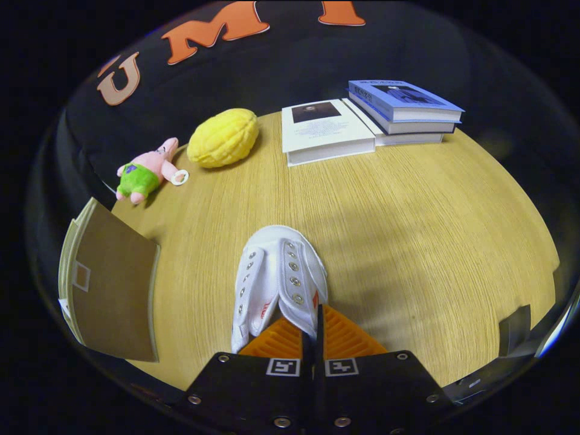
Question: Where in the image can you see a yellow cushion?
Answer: (224, 137)

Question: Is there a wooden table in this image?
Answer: Yep

